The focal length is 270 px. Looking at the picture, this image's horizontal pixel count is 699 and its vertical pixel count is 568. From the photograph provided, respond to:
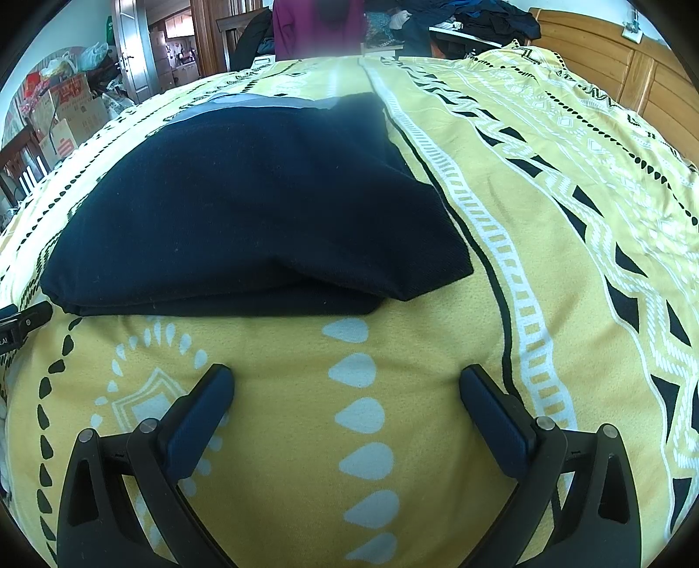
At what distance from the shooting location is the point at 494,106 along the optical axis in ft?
1.058

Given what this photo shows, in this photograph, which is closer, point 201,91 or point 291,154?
point 291,154

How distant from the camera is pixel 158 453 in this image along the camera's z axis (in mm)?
49

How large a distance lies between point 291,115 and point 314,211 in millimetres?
130

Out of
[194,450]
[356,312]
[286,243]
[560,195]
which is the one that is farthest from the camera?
[560,195]

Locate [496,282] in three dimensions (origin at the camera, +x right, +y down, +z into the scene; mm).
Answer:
(71, -5, 114)

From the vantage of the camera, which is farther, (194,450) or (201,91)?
(201,91)

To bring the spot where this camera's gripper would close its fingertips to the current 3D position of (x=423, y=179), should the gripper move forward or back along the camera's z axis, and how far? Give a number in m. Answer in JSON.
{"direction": "forward", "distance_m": 0.046}

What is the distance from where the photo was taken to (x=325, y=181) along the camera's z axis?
10.9 centimetres

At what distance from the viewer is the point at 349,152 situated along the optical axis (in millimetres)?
126

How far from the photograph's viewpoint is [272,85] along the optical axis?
405mm

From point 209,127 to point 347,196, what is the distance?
0.154 meters

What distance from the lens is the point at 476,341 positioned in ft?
0.319

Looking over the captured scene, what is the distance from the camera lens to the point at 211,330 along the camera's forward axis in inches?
4.12

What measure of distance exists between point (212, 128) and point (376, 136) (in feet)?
0.409

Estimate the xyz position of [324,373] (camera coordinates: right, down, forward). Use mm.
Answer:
(-8, 28, 92)

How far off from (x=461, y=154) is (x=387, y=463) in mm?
231

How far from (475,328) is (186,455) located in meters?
0.112

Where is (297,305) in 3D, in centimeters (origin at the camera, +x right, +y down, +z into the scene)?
(-1.9, 0.4, 10.2)

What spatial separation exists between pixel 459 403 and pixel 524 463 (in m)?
0.037

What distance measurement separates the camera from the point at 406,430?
0.261 ft

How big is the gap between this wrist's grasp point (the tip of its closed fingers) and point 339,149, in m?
0.114

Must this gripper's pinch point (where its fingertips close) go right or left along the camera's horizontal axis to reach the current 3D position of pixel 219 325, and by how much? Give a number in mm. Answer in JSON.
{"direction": "left", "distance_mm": 56}

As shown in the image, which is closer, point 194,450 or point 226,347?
point 194,450

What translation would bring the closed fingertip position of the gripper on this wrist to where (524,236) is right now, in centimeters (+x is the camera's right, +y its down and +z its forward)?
(10.3, -7.0, 0.3)

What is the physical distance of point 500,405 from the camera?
2.63 inches

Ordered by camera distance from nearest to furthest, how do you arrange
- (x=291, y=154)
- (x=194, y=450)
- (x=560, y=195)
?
(x=194, y=450), (x=291, y=154), (x=560, y=195)
